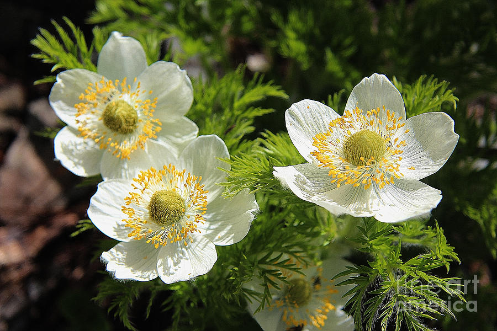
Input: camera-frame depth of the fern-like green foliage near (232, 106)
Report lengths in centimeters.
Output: Roughly 20.1 cm.
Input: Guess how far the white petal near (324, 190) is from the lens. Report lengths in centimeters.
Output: I'd say 16.3 cm.
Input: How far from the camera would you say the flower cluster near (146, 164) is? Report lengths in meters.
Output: 0.182 m or so.
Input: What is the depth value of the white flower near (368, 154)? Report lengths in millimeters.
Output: That's 164 mm.
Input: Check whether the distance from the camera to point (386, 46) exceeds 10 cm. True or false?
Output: true
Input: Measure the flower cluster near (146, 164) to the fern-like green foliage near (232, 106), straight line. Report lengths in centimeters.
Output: The distance is about 3.8 cm.
